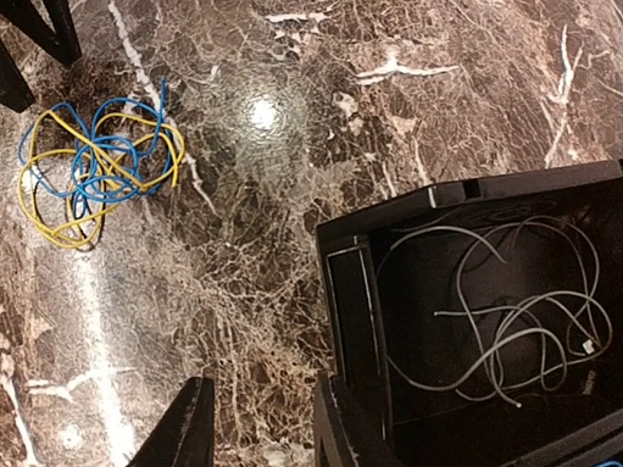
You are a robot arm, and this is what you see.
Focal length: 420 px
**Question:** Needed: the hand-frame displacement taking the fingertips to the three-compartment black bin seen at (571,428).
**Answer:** right 5.0 inches, down 2.2 inches, forward 0.1 inches

